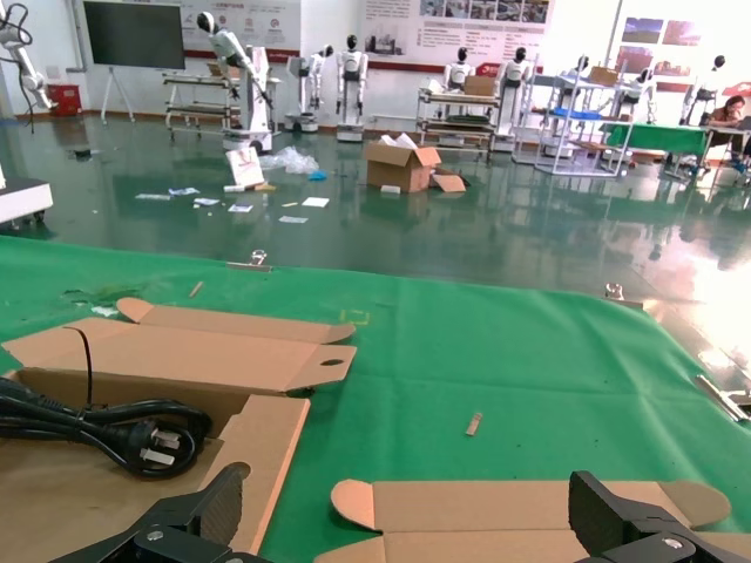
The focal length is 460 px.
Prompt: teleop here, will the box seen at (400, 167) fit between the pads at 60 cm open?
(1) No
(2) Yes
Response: (2)

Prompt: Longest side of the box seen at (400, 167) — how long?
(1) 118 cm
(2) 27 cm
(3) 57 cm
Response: (3)

